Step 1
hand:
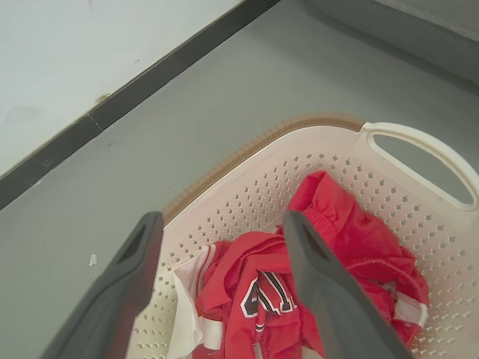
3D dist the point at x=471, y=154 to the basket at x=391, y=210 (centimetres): 20.8
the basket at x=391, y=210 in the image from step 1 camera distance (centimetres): 30.1
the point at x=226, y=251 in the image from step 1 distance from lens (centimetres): 30.5
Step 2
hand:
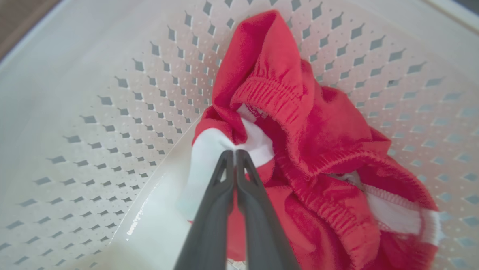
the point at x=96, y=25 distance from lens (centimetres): 7.8
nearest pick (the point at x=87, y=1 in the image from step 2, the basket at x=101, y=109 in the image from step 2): point at x=87, y=1 in the image from step 2
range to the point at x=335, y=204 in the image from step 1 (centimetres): 28.9
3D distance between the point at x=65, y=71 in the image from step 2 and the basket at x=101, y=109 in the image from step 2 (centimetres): 3.0
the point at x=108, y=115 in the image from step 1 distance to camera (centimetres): 50.9
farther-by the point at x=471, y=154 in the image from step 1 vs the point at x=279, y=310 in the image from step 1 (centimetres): 14.9
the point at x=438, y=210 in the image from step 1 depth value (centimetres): 25.4
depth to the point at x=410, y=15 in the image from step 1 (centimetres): 37.8
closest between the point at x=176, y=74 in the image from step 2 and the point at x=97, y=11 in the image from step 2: point at x=97, y=11 in the image from step 2
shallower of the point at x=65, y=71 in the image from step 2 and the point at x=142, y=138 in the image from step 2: point at x=65, y=71 in the image from step 2
